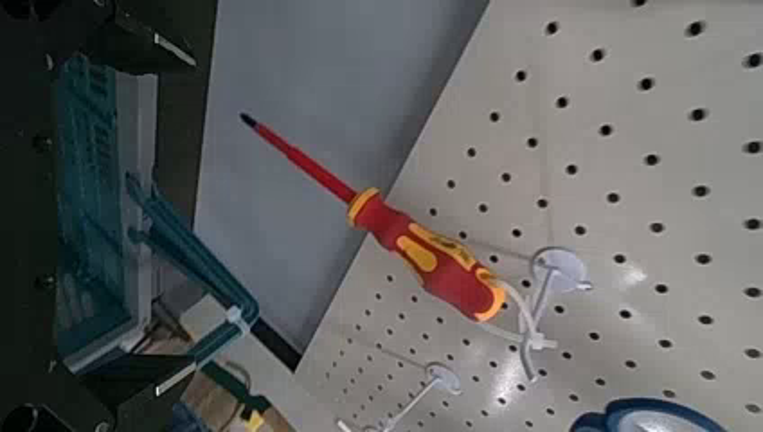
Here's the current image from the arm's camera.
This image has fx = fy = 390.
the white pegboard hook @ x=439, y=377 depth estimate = 37.1 centimeters
